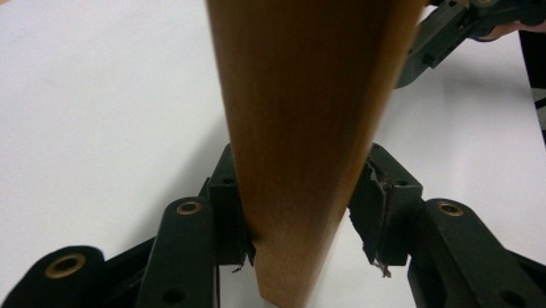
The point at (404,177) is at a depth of 0.08 m.
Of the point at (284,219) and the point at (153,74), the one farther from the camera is the point at (153,74).
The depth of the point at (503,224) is 0.17 m.
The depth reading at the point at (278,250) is 0.08 m.
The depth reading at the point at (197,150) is 0.19 m.
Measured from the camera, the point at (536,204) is 0.18 m away.
